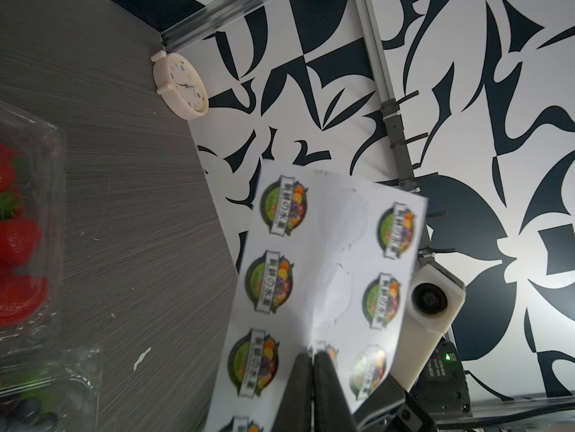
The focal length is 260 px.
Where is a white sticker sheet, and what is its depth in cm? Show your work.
Location: (336, 228)
Opposite edges: (231, 308), (396, 344)
Apparent size = √((396 - 231)² + (344 - 308)²) = 169 px
Physical size ≈ 6.9 cm
Distance = focal length × physical size / apparent size = 260 × 6.9 / 169 = 10.6 cm
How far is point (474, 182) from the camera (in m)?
0.545
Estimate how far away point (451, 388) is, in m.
0.219
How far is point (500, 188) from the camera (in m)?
0.535
